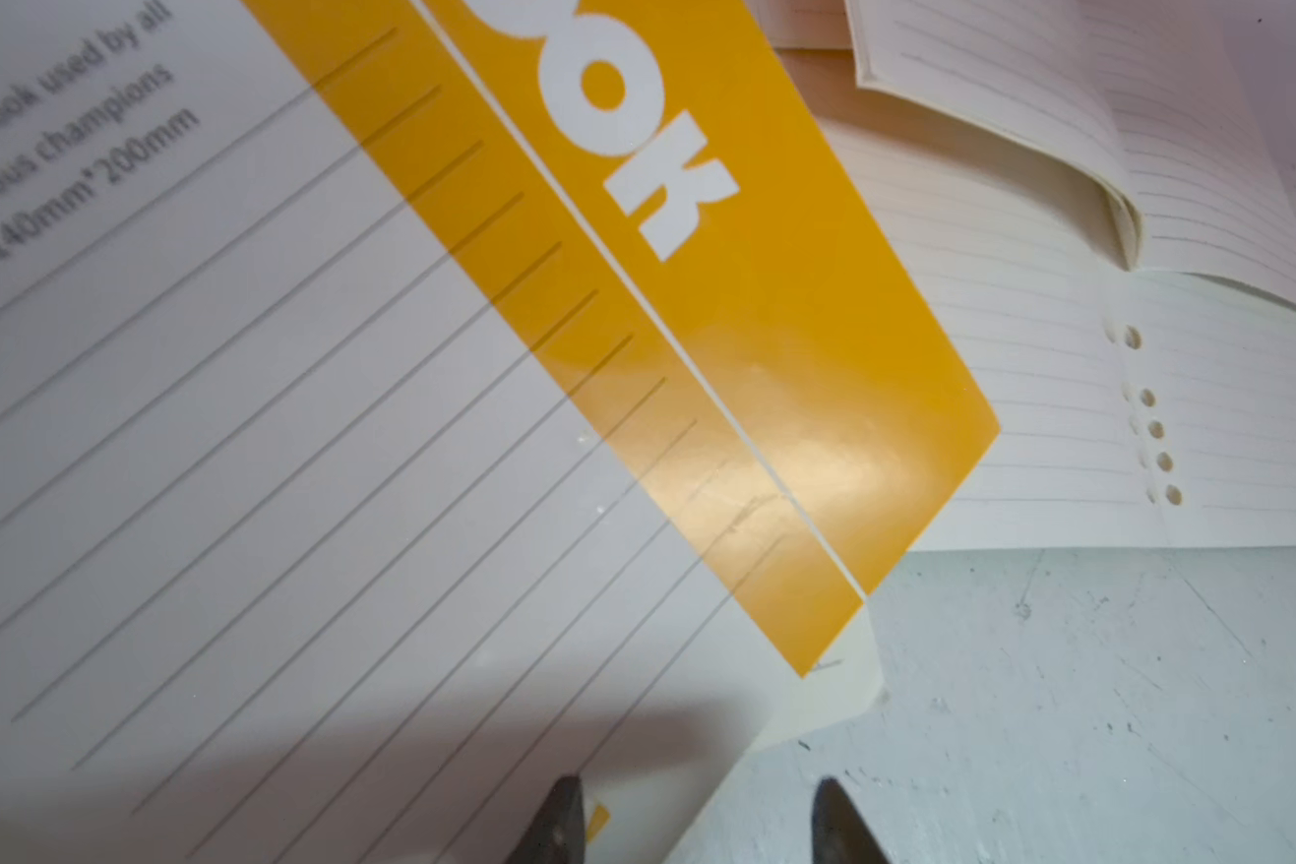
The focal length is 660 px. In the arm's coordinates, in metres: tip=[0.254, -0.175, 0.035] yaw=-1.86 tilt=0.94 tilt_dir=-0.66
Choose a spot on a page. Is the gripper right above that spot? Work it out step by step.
Page: at (1209, 193)
Where the gripper would land: (644, 805)
Error right in the image: about 0.241 m
Error up in the image: about 0.201 m
Image right, in the arm's axes = (cos(yaw), sin(yaw)) = (cos(-1.86), sin(-1.86)) = (-0.285, -0.958)
Image up, in the arm's axes = (-sin(yaw), cos(yaw)) = (0.958, -0.285)
Move = error right * image right + error up * image up = 0.241 * (-0.285, -0.958) + 0.201 * (0.958, -0.285) = (0.124, -0.288) m
Goal = tip + move = (0.254, -0.175) + (0.124, -0.288) = (0.378, -0.463) m
Length of the move = sqrt(0.124^2 + (-0.288)^2) = 0.314 m
Lined up (within 0.02 m)? 0.314 >= 0.02, so no
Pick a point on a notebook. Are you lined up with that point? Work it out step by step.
Notebook: at (1032, 111)
Where the gripper would land: (644, 805)
Error right in the image: about 0.096 m
Error up in the image: about 0.157 m
Image right, in the arm's axes = (cos(yaw), sin(yaw)) = (cos(-1.86), sin(-1.86)) = (-0.285, -0.958)
Image up, in the arm's axes = (-sin(yaw), cos(yaw)) = (0.958, -0.285)
Move = error right * image right + error up * image up = 0.096 * (-0.285, -0.958) + 0.157 * (0.958, -0.285) = (0.123, -0.137) m
Goal = tip + move = (0.254, -0.175) + (0.123, -0.137) = (0.377, -0.312) m
Length of the move = sqrt(0.123^2 + (-0.137)^2) = 0.184 m
Lined up (within 0.02 m)? 0.184 >= 0.02, so no
